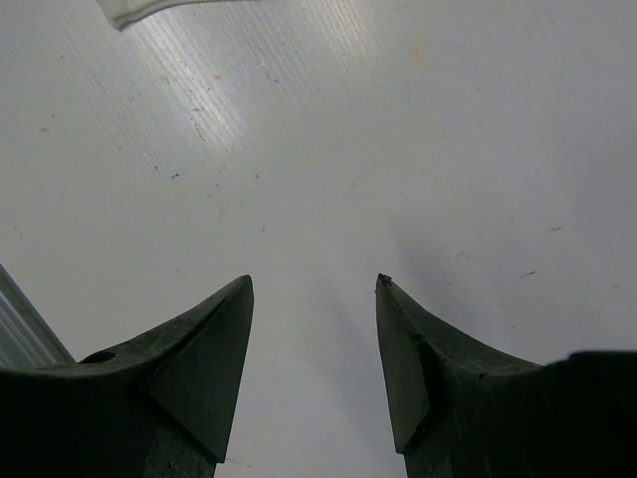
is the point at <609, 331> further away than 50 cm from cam No.
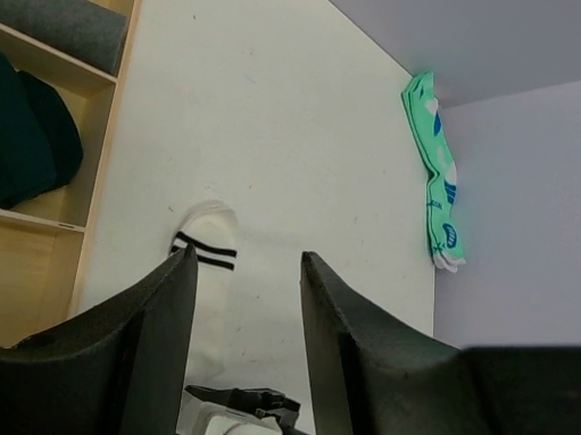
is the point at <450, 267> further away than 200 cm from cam No.
